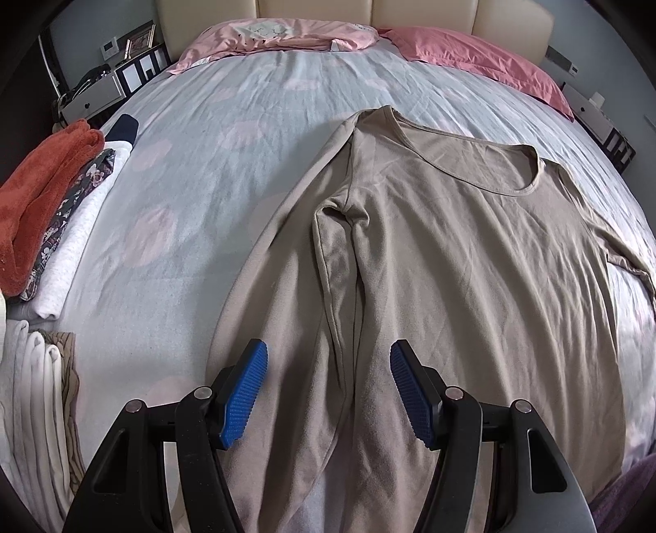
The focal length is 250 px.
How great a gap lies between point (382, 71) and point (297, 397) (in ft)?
1.948

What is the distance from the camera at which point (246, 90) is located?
35.3cm

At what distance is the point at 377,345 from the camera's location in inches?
5.68

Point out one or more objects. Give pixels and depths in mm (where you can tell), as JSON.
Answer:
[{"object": "beige long-sleeved shirt", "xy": [472, 267], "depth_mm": 183}, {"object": "orange towel", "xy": [37, 197]}, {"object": "nightstand", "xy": [94, 94]}, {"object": "spotted bedspread", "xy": [197, 172], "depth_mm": 245}]

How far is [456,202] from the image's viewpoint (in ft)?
0.724

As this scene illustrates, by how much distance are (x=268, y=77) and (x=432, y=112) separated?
329 mm

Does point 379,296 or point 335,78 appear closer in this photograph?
point 379,296

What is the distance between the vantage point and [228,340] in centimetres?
15.5

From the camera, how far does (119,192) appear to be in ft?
0.798

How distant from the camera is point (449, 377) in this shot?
0.484ft

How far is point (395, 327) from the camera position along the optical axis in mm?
160

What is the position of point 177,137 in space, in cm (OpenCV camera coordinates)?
(-23.1, -21.6, 29.0)

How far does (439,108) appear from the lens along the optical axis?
320mm

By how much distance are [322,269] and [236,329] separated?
0.232 ft

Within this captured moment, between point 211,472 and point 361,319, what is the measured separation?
12.9 cm

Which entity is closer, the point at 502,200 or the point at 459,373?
the point at 459,373

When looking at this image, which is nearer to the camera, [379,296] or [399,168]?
[379,296]

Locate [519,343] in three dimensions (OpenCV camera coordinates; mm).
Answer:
(153, 52, 155)
